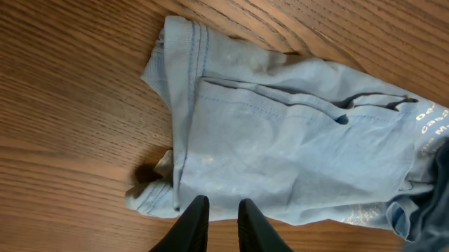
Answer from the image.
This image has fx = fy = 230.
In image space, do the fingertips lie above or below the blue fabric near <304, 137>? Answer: below
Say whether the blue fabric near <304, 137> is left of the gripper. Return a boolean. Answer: false
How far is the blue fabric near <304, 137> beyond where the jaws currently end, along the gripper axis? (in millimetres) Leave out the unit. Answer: 93
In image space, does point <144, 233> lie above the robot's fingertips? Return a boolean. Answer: false
